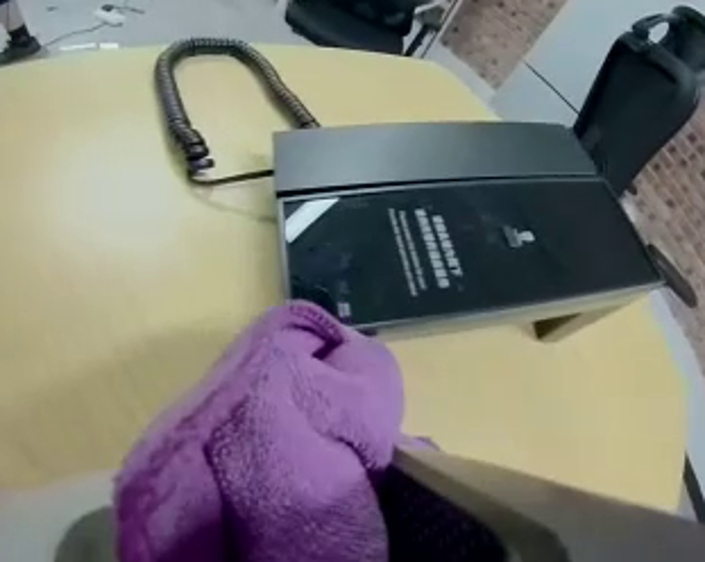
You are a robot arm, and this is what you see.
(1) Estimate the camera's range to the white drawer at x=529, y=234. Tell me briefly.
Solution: This photo doesn't show any white drawer.
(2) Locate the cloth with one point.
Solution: x=270, y=499
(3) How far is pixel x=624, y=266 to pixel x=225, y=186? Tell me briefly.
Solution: Straight-line distance, pixel x=624, y=266 to pixel x=225, y=186: 20.4 centimetres.
